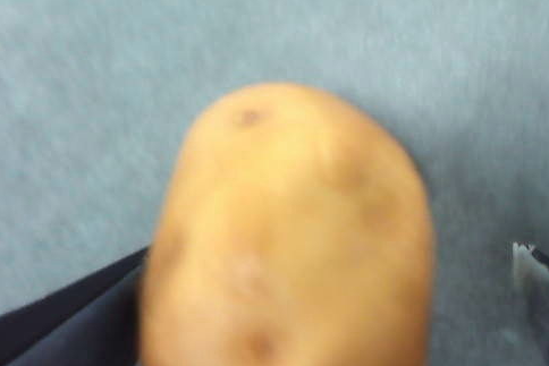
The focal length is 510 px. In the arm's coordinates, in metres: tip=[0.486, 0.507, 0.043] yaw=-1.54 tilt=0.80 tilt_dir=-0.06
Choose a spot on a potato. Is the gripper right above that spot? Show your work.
Potato: pixel (286, 250)
Where the gripper would land: (349, 256)
Error right in the picture ~ -0.015 m
Error up in the picture ~ -0.011 m
Picture right, in the arm's axes = (cos(yaw), sin(yaw)) = (cos(-1.54), sin(-1.54)) = (0.031, -1.000)
Picture up, in the arm's axes = (-sin(yaw), cos(yaw)) = (1.000, 0.031)
Move = error right * picture right + error up * picture up = -0.015 * (0.031, -1.000) + (-0.011) * (1.000, 0.031) = (-0.011, 0.015) m
Goal = tip + move = (0.486, 0.507) + (-0.011, 0.015) = (0.475, 0.522) m
Distance to move = sqrt((-0.011)**2 + 0.015**2) = 0.019 m
Lined up (within 0.02 m)? 0.019 < 0.02, so yes
